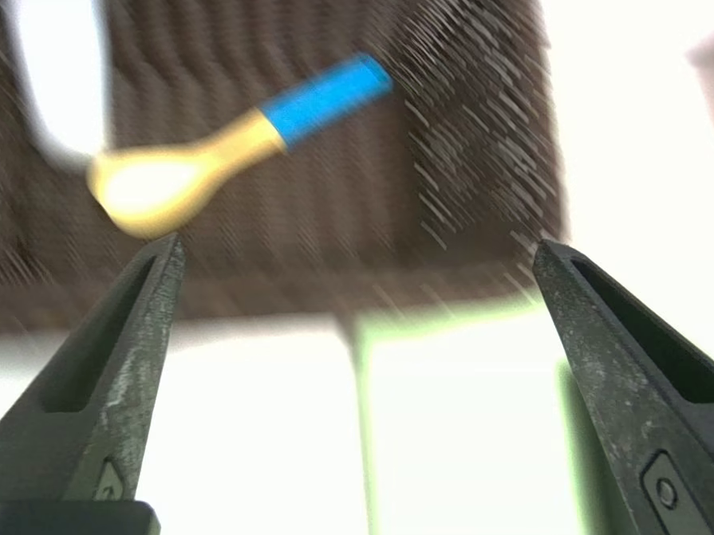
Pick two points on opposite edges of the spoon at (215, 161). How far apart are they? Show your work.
Actual size ~ 17.3 cm
Endpoints: (100, 206), (368, 104)
Size in pixels = sqrt((368 - 100)**2 + (206 - 104)**2) = 287 px
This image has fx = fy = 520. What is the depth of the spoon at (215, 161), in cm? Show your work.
Depth = focal length * actual size / size in pixels = 520 * 17.3 / 287 = 31.3 cm
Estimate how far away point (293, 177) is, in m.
0.309
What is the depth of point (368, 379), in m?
0.292
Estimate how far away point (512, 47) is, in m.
0.256
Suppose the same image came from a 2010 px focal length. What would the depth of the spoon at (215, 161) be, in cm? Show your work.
Depth = focal length * actual size / size in pixels = 2010 * 17.3 / 287 = 121.2 cm
